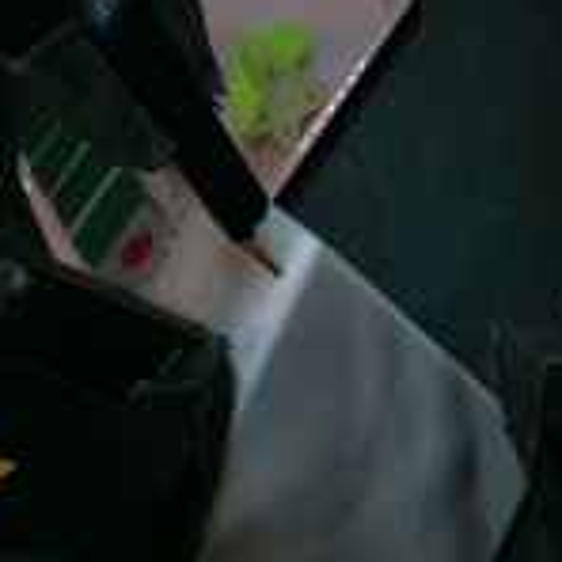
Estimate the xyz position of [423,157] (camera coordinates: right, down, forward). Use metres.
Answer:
(0.069, -0.045, 0.286)

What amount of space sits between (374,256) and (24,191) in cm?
22.1

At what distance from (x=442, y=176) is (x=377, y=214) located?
1.33 inches

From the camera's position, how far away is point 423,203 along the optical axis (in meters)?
0.280

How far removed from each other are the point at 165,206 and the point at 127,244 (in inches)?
1.13

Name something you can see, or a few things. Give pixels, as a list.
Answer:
- cleaver (362,468)

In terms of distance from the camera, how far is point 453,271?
26.7cm

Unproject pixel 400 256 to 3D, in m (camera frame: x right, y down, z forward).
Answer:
(0.057, -0.009, 0.278)

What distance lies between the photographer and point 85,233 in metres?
0.303

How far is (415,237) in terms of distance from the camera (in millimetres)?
278

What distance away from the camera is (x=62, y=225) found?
1.028 ft

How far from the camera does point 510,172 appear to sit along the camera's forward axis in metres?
0.268

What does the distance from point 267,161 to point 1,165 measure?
0.185m

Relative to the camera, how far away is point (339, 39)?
315 millimetres

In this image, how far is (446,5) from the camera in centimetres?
30.1
